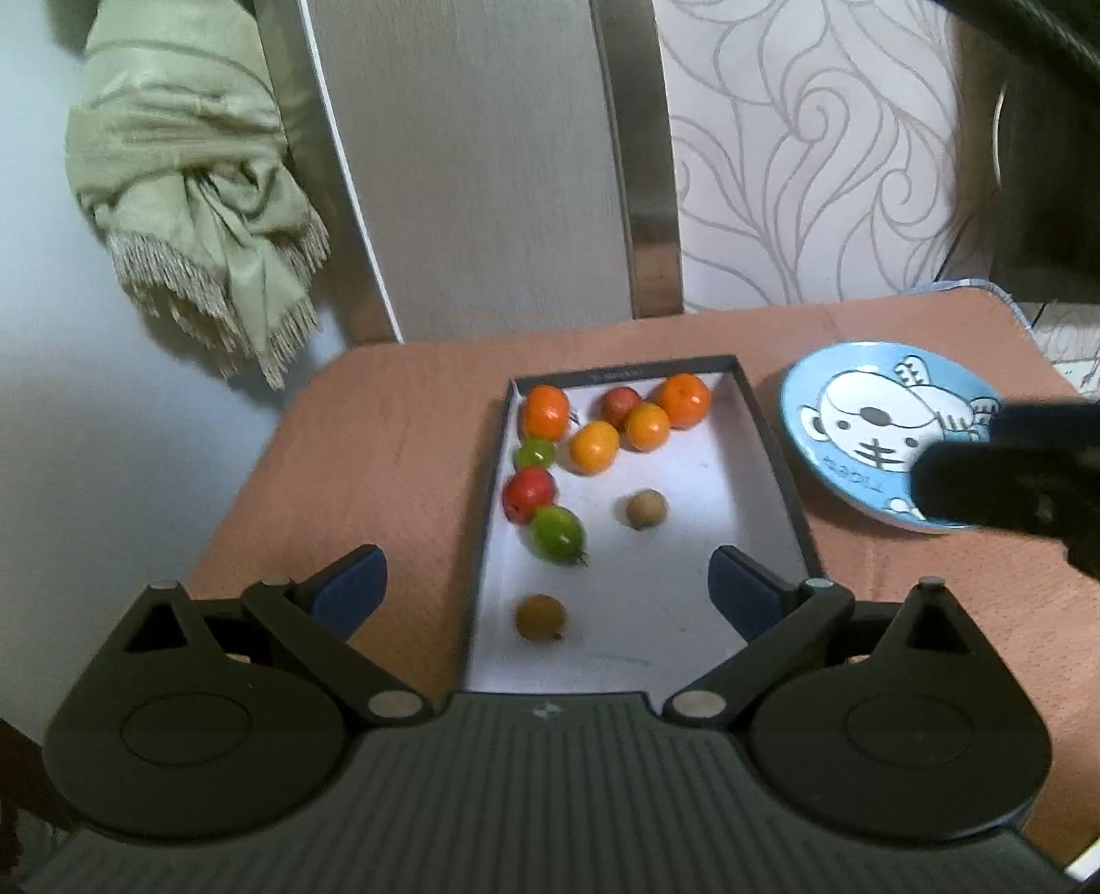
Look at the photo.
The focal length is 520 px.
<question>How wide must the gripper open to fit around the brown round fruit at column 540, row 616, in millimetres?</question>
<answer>27 millimetres</answer>
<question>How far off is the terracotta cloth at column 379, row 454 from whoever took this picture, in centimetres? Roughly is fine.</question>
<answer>41 centimetres</answer>
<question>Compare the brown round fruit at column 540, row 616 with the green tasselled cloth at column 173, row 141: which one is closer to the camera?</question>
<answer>the brown round fruit</answer>
